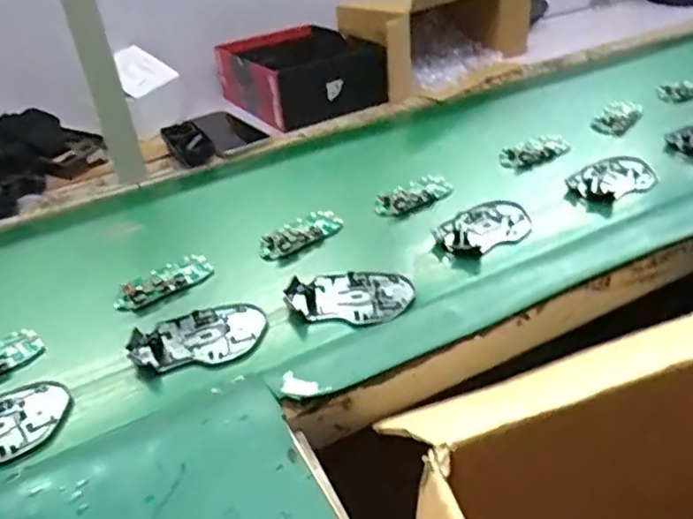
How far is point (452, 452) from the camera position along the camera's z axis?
0.35 m

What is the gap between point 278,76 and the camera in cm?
88.2

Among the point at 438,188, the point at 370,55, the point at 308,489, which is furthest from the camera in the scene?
the point at 370,55

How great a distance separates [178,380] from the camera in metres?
0.52

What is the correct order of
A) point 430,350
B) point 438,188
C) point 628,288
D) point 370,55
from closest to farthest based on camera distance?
point 430,350, point 628,288, point 438,188, point 370,55

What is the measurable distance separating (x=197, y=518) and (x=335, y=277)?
0.27m

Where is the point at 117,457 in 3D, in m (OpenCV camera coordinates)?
(-0.166, 0.143, 0.453)

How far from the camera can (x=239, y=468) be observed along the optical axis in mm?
435

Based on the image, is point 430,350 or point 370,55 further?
point 370,55

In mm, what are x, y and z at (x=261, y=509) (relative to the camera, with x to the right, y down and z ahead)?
(-56, 164, 411)

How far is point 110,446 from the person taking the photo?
18.26 inches

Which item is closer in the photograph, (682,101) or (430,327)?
(430,327)

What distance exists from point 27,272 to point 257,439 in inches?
16.25

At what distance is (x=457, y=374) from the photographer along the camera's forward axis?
53.6cm

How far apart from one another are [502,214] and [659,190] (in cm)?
18.1

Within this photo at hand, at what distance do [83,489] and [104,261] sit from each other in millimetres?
347

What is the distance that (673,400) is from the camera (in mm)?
407

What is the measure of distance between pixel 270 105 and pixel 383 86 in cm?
17.7

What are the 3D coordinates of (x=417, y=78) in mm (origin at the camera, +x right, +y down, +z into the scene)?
(119, -303, 1047)

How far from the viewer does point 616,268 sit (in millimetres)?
583

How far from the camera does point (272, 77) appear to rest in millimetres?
885

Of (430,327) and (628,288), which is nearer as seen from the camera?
(430,327)

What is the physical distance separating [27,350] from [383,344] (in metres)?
0.32
